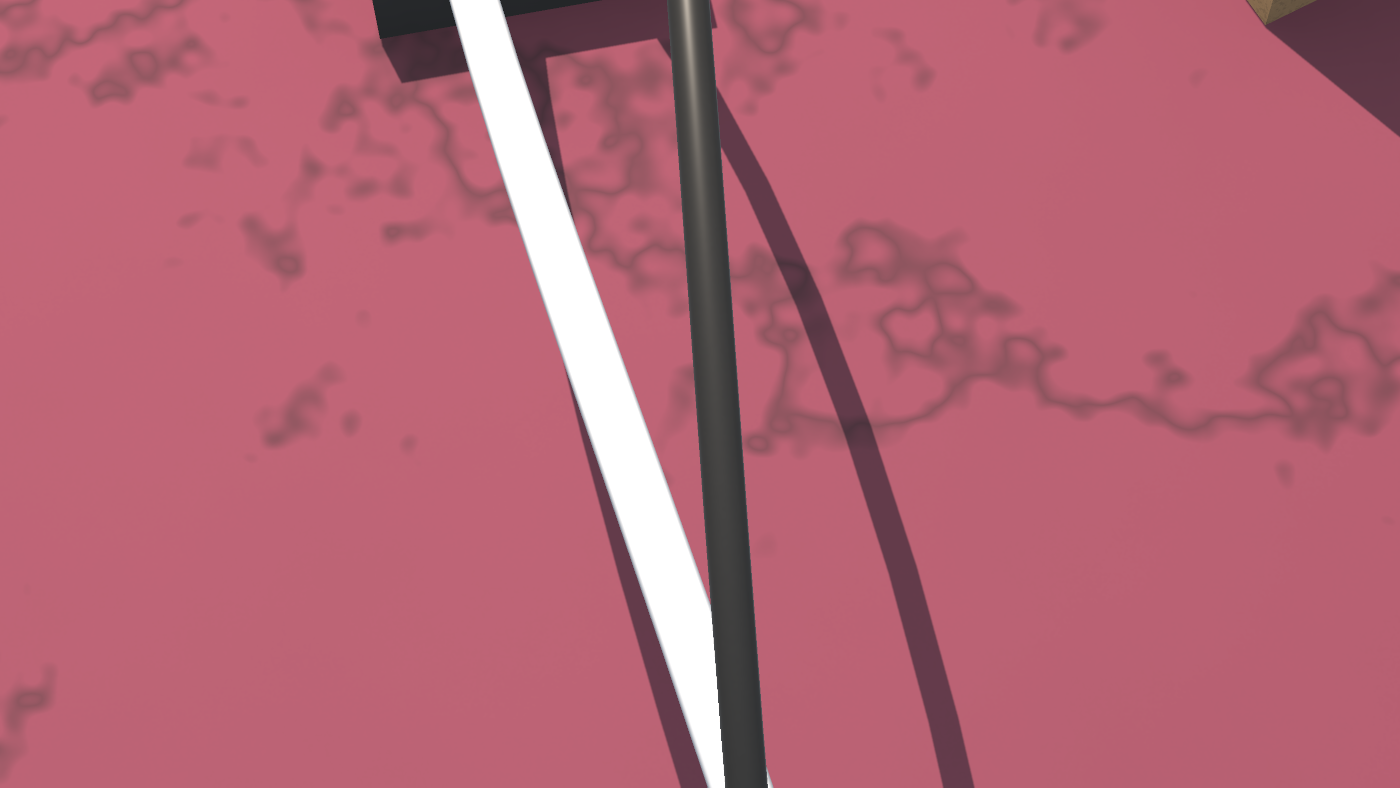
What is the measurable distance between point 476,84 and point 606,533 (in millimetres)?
149

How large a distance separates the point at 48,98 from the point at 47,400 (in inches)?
2.83

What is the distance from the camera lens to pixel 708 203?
13.16 inches

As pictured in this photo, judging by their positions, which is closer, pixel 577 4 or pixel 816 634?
pixel 816 634

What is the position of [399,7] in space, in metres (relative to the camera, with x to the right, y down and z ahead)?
(-0.064, -0.082, 0.632)

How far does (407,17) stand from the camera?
636 mm

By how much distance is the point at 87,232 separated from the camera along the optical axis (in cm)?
62.4

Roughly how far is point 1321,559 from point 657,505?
0.23 m

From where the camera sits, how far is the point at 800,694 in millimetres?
579

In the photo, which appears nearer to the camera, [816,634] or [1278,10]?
[816,634]

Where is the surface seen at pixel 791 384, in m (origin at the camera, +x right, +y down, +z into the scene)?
(0.019, -0.002, 0.608)

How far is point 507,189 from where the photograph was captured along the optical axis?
447mm

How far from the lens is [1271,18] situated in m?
0.64

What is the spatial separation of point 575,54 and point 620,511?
0.26 meters

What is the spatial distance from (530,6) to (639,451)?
0.840 feet

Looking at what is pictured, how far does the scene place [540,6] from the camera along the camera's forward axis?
0.64 metres

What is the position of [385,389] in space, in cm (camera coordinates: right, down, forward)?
(-6.4, -0.1, 60.8)

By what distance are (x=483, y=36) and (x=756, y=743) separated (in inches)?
6.75

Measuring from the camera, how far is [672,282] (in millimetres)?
618

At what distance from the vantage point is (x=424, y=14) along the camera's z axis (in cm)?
63.6
